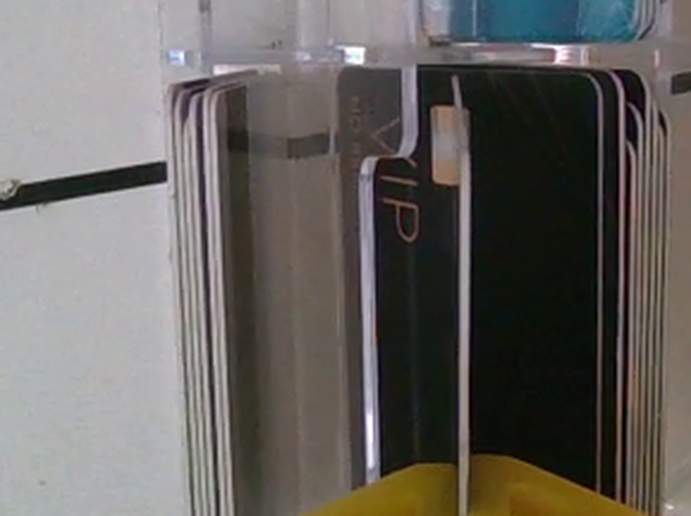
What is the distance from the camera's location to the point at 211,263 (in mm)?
172

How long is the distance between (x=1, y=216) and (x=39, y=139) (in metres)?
0.015

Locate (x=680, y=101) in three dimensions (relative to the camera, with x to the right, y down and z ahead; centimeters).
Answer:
(6.8, -3.2, 18.5)

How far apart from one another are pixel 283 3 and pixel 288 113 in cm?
2.0

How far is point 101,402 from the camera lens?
0.177 m

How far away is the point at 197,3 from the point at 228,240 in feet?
0.137

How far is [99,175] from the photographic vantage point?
0.549ft

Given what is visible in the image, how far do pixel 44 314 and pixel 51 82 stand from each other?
4.0 centimetres

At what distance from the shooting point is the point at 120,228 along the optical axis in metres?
0.170

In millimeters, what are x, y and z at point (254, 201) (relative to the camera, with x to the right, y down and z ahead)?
(-16, -10, 170)

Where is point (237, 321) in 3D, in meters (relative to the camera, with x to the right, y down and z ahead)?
(-0.019, 0.011, 0.174)

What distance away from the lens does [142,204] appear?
0.557 feet

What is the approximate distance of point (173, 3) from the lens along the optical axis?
0.162 metres

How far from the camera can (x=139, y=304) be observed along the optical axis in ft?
0.570

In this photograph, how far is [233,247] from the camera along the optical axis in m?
0.171

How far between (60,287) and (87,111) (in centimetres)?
3.1

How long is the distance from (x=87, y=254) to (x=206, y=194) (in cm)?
2.3

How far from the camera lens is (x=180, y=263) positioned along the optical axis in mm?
172
